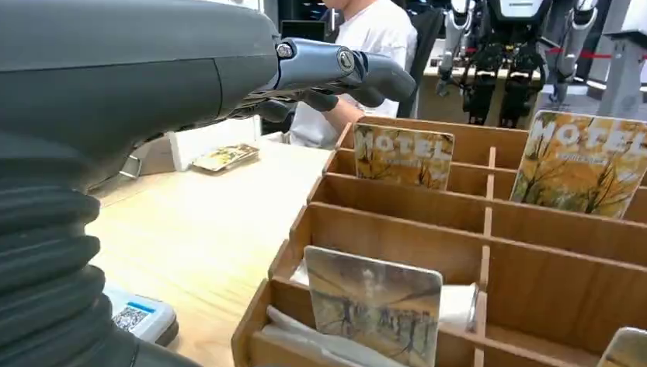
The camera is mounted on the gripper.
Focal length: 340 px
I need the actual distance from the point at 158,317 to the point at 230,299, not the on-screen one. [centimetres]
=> 6.2
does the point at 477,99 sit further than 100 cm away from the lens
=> yep
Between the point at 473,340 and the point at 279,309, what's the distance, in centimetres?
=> 9.1
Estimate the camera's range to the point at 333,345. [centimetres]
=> 15.1
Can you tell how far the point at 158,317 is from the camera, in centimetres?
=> 21.3
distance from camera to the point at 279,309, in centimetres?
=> 17.1
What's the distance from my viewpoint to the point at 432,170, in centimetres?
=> 18.7
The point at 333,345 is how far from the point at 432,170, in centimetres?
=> 10.4
